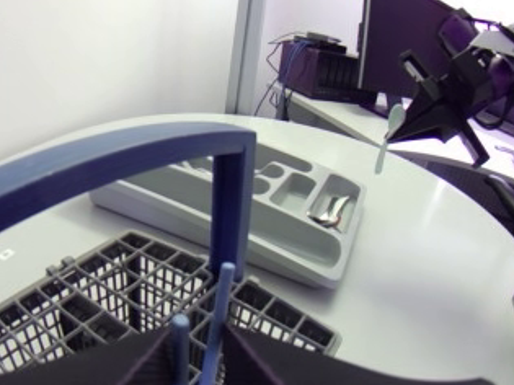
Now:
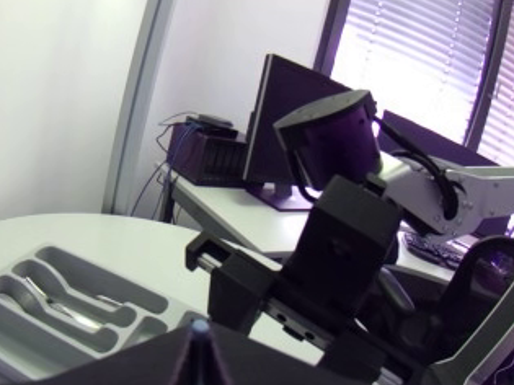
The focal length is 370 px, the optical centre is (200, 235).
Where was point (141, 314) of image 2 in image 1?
[288, 170]
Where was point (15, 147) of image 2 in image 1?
[135, 52]
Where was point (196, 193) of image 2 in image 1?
[313, 104]
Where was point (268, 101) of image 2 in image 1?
[373, 13]
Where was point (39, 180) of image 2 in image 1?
[159, 88]
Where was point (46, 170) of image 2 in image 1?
[165, 79]
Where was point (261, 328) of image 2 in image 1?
[400, 202]
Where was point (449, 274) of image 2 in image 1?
out of view
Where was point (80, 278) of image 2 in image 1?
hidden
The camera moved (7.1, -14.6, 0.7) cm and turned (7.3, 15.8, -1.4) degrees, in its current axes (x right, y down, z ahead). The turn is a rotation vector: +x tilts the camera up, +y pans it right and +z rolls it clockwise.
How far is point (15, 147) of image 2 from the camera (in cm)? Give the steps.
Match in image 1: (135, 52)
Lens distortion: too large to triangulate
Depth ≈ 82.9 cm
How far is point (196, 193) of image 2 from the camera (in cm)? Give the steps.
Match in image 1: (313, 104)
Lens distortion: too large to triangulate
Depth ≈ 133.4 cm
